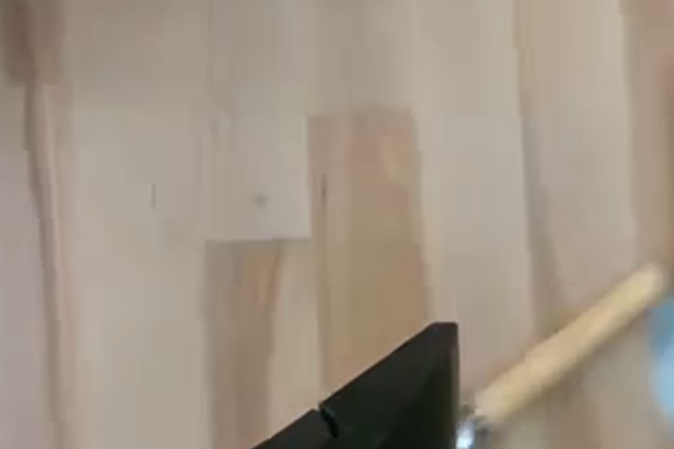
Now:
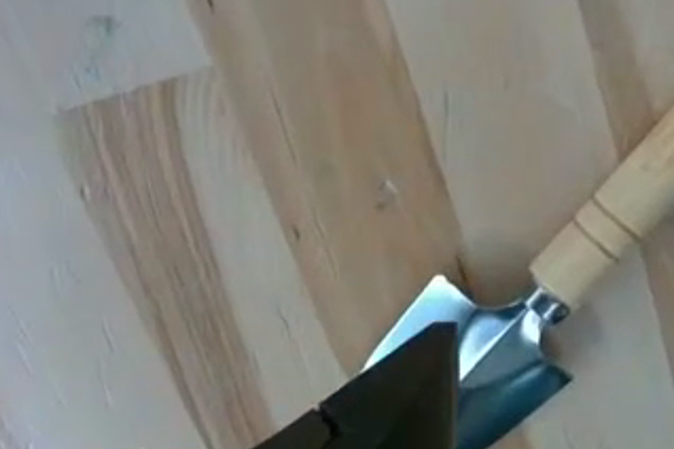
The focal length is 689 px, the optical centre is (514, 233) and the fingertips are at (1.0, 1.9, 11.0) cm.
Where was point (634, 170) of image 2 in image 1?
[552, 345]
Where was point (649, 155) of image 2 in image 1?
[563, 338]
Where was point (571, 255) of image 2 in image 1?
[503, 391]
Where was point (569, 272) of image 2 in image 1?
[499, 401]
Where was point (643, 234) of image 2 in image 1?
[549, 387]
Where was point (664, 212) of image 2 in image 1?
[563, 376]
